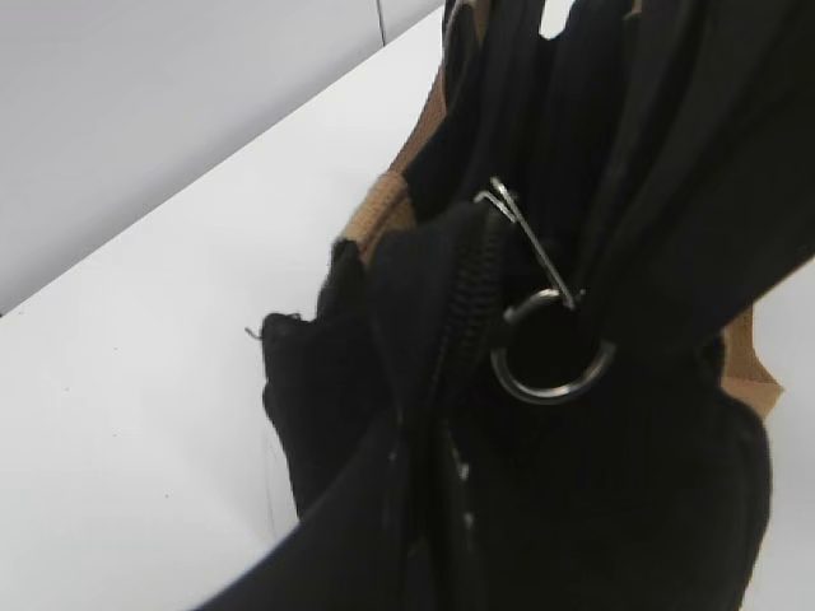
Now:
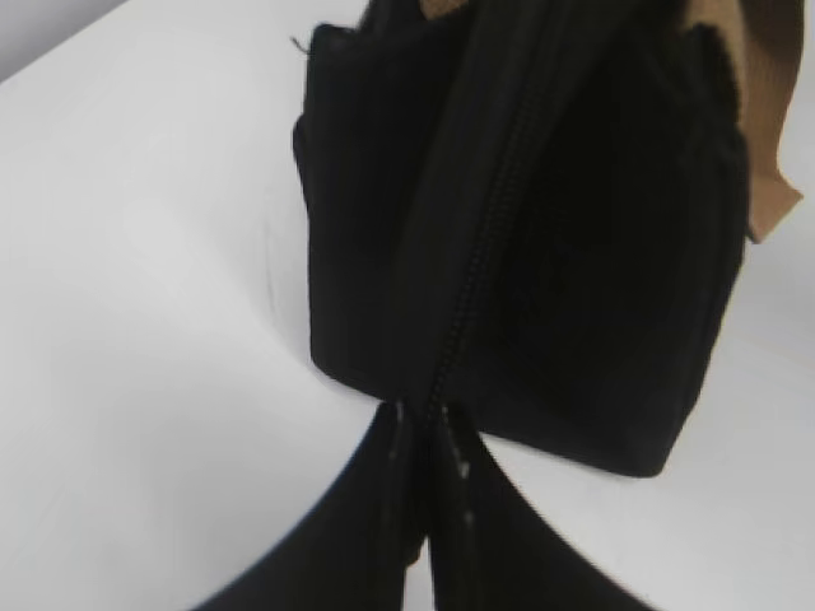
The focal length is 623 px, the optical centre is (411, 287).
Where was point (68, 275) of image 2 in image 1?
[28, 526]
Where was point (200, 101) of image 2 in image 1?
[168, 329]
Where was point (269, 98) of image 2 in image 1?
[235, 320]
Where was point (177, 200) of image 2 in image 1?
[143, 432]
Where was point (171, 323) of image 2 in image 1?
[135, 571]
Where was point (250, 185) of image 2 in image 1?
[217, 408]
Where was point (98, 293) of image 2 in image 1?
[59, 544]
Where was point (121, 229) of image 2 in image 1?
[85, 470]
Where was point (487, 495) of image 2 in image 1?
on the gripper
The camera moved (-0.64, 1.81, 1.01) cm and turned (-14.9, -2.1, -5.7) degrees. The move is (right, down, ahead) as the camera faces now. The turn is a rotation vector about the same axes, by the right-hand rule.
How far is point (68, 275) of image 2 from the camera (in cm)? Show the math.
Match in image 1: (28, 526)
Lens distortion: small
Corrected for the turn = (28, 526) rotated by (14.9, 2.1, 5.7) degrees = (66, 316)
Shift in y = 316 - 275 = 41 px
Pixels from centre = 316 - 287 = 29 px
Depth = (focal length * move down - pixels from centre * move ahead) / shift = (623 * 1.81 - 29 * 1.01) / 41 = (1127.63 - 29.29) / 41 = 1098.34 / 41 = 26.8 cm
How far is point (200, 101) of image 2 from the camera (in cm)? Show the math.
Match in image 1: (168, 329)
Lens distortion: small
Corrected for the turn = (168, 329) rotated by (14.9, 2.1, 5.7) degrees = (194, 142)
Shift in y = 142 - 101 = 41 px
Pixels from centre = 142 - 287 = -145 px
Depth = (focal length * move down - pixels from centre * move ahead) / shift = (623 * 1.81 - (-145) * 1.01) / 41 = (1127.63 - (-146.45)) / 41 = 1274.08 / 41 = 31.1 cm
